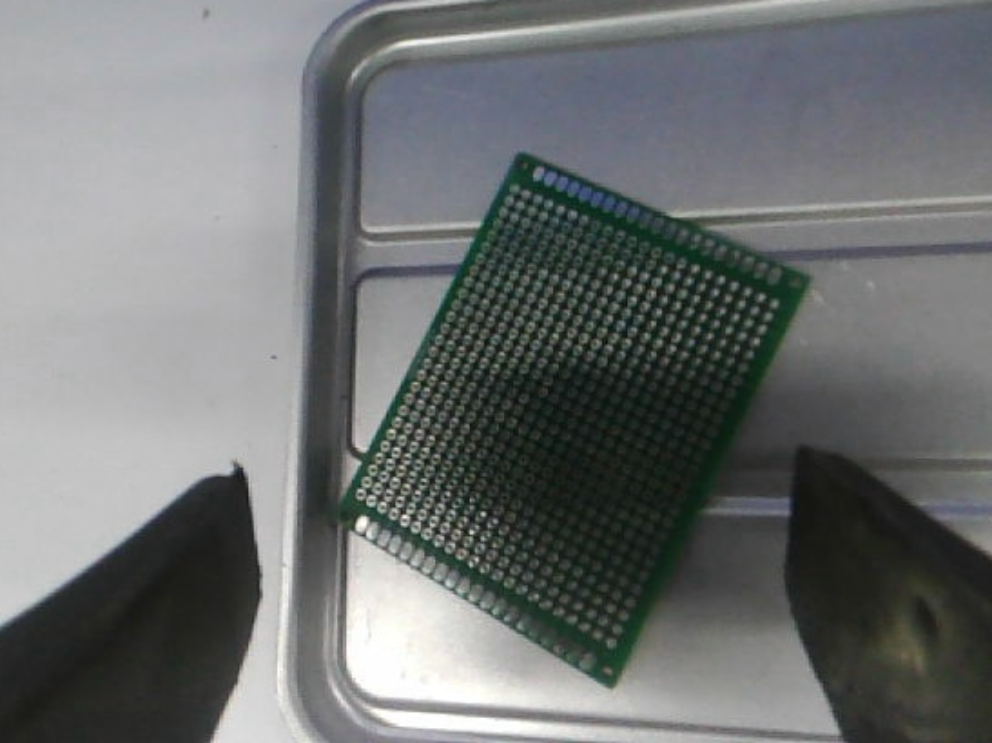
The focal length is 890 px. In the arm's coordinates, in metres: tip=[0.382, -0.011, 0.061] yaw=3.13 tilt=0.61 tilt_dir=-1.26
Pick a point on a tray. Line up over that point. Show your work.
Tray: at (865, 109)
Where the gripper would land: (582, 517)
Gap right in the image ≈ 0.054 m
Gap up in the image ≈ 0.073 m
Image right, in the arm's axes = (cos(yaw), sin(yaw)) = (cos(3.13), sin(3.13)) = (-1.000, 0.012)
Image up, in the arm's axes = (-sin(yaw), cos(yaw)) = (-0.012, -1.000)
Move = gap right * image right + gap up * image up = 0.054 * (-1.000, 0.012) + 0.073 * (-0.012, -1.000) = (-0.055, -0.072) m
Target = tip + move = (0.382, -0.011) + (-0.055, -0.072) = (0.327, -0.083) m
Distance to move = sqrt((-0.055)^2 + (-0.072)^2) = 0.091 m
Lined up before the move (within 0.02 m)? 0.091 >= 0.02, so no
